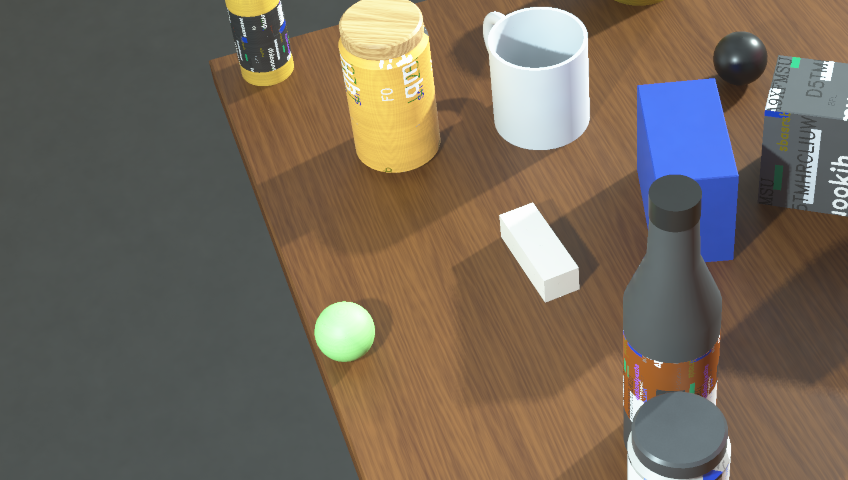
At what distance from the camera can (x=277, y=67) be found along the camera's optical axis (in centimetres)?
136.4

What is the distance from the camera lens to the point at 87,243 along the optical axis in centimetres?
216.4

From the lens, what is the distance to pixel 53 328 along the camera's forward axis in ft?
6.767

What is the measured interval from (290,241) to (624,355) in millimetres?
333

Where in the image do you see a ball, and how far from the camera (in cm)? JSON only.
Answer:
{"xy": [740, 58], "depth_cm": 128.8}

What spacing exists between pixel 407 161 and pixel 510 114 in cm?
8.9

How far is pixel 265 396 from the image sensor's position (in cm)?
195.3

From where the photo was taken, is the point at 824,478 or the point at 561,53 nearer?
the point at 824,478

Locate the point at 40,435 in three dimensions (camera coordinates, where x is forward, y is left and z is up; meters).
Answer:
(1.943, 0.462, -0.236)

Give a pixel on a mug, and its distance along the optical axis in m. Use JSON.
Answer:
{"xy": [538, 93], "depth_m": 1.245}

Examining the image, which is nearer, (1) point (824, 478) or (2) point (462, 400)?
(1) point (824, 478)

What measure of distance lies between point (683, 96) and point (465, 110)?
0.695 feet

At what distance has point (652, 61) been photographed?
1.350 meters

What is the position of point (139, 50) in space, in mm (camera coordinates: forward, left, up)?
(2442, 431, 287)

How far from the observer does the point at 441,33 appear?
1402 millimetres

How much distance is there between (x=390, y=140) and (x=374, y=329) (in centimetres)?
17.7

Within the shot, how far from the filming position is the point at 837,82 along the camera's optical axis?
116.7 cm

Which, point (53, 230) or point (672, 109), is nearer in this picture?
point (672, 109)

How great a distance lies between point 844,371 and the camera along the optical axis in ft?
3.631
